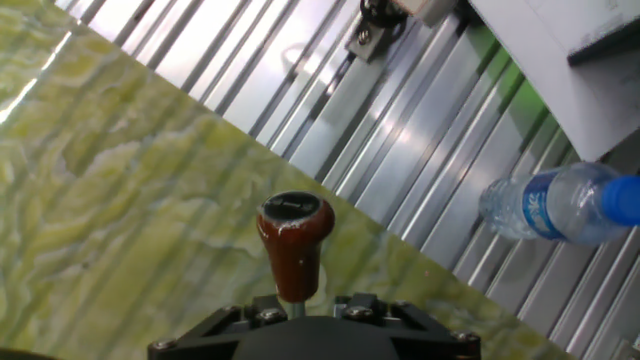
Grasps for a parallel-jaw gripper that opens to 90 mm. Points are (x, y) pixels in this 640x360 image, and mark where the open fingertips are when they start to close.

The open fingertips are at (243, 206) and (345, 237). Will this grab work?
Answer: Yes

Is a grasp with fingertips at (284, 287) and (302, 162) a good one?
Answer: No

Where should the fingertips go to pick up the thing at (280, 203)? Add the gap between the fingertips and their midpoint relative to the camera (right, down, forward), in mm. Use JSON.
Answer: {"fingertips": [[232, 220], [342, 258]], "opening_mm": 71, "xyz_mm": [-22, 39, 276]}

